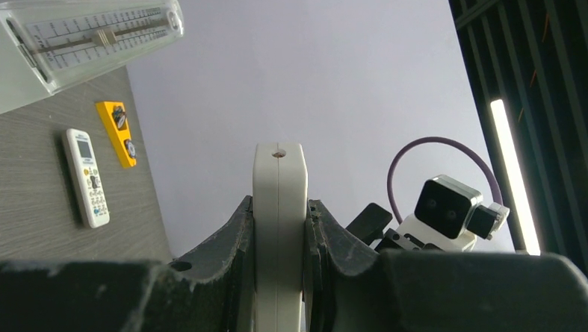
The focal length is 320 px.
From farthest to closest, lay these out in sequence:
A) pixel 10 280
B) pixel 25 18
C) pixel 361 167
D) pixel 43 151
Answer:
pixel 361 167, pixel 43 151, pixel 25 18, pixel 10 280

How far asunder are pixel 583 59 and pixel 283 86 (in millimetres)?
1833

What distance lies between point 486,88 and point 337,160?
2014 mm

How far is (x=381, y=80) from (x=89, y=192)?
76.0 centimetres

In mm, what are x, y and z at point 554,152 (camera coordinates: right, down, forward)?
(1636, -85, 2027)

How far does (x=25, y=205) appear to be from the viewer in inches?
12.63

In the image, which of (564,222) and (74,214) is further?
(564,222)

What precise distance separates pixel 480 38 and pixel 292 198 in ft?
8.771

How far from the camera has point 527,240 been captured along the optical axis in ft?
7.565

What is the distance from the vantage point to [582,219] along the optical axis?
6.261 feet

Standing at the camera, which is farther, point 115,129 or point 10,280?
point 115,129

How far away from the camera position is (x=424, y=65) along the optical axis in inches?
36.38

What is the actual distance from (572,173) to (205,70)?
216.4 centimetres

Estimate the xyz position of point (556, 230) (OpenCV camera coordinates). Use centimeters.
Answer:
(168.1, 41.1, 206.1)

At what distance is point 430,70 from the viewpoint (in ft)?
3.037

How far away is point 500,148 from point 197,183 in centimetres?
231.8

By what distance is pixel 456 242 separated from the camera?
271 millimetres

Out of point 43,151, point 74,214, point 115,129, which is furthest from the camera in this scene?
point 115,129

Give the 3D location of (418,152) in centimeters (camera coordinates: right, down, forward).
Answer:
(34.8, -3.8, 90.9)

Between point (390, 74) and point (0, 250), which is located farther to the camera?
point (390, 74)

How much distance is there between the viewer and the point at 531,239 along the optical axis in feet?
7.505

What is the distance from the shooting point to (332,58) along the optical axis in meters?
0.889

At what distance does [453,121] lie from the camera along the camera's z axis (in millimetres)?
928
